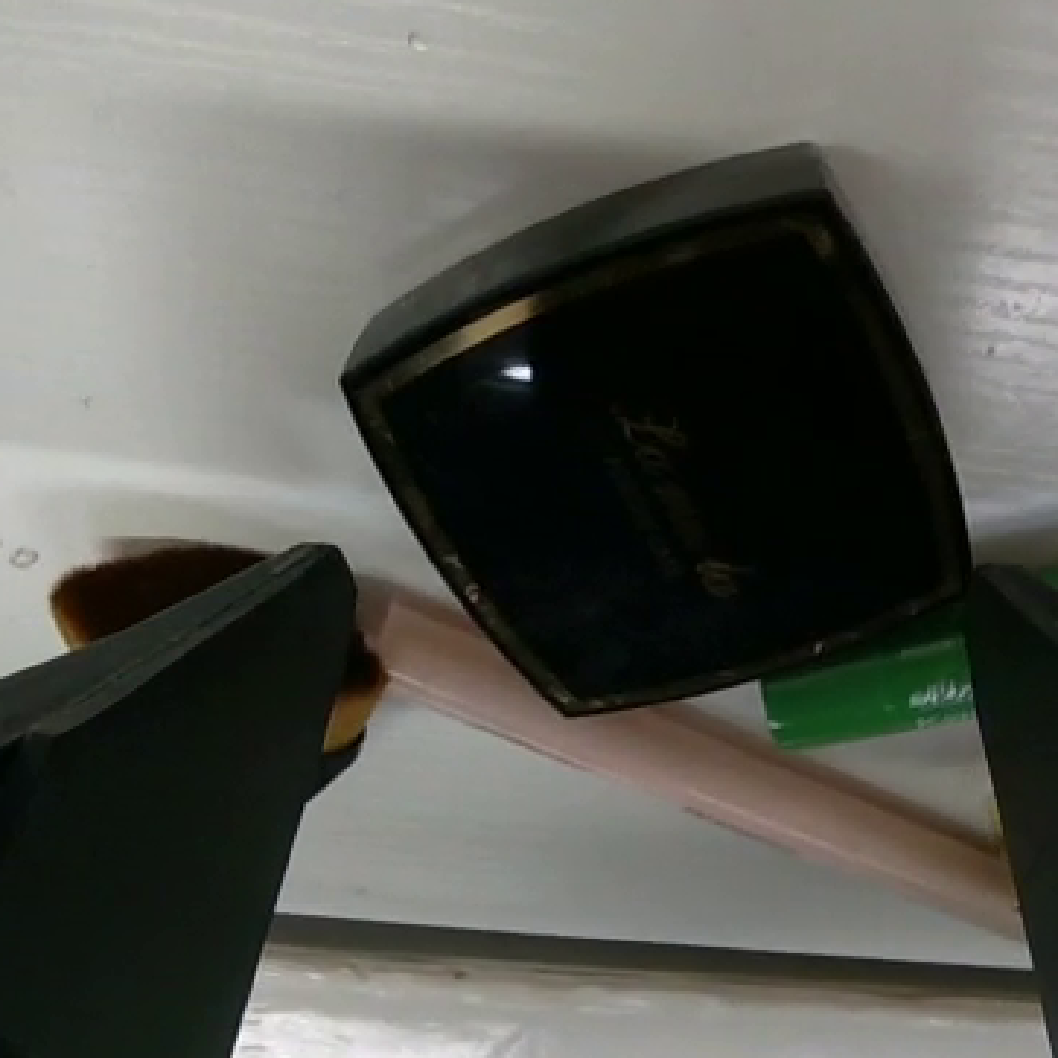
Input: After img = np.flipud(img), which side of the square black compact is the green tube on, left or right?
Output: right
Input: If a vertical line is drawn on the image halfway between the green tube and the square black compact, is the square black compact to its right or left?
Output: left
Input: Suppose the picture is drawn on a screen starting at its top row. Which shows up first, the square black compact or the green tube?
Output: the square black compact
